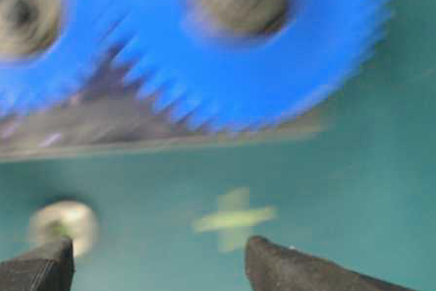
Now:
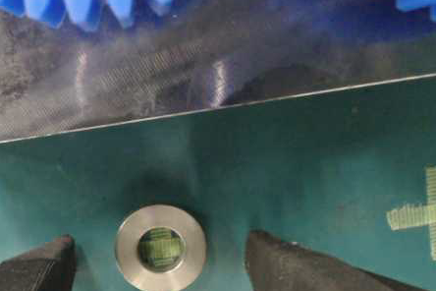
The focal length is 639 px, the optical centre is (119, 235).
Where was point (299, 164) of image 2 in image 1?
[155, 183]
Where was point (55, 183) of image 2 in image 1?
[4, 186]
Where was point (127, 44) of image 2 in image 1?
[48, 110]
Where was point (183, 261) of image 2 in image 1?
[81, 238]
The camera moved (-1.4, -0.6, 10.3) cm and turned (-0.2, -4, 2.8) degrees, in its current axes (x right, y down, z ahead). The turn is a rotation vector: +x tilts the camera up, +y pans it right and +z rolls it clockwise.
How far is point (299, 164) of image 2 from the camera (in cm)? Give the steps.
Match in image 1: (155, 183)
Lens distortion: small
Corrected for the turn = (155, 183) rotated by (0.2, 4, -2.8) degrees = (197, 178)
Parallax in x = 197 - 299 = -102 px
Pixels from centre = 197 - 119 = 78 px
Depth = (focal length * move right - pixels from centre * move ahead) / parallax = (639 * (-1.4) - 78 * 10.3) / (-102) = (-894.6 - 803.4) / (-102) = -1698 / (-102) = 16.6 cm
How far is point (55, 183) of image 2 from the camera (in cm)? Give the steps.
Match in image 1: (4, 186)
Lens distortion: small
Corrected for the turn = (4, 186) rotated by (0.2, 4, -2.8) degrees = (47, 189)
Parallax in x = 47 - 55 = -8 px, too small to triangulate
Depth: about 16.8 cm
